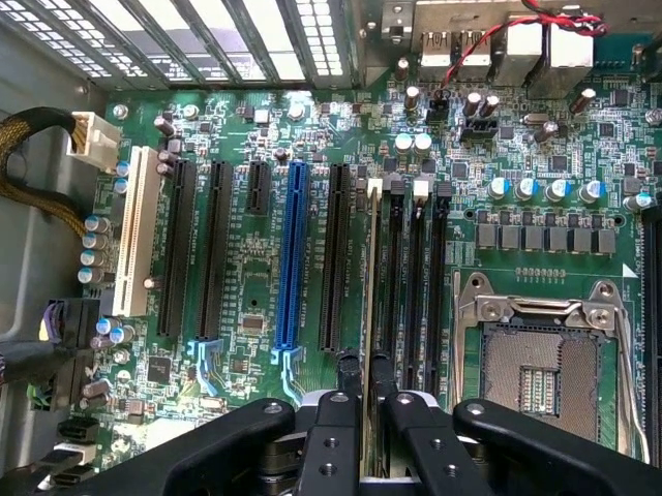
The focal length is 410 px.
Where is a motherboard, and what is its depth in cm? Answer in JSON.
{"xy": [451, 229], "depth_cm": 19.4}
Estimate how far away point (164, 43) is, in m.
0.182
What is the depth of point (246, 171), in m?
0.211
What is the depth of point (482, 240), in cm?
18.7
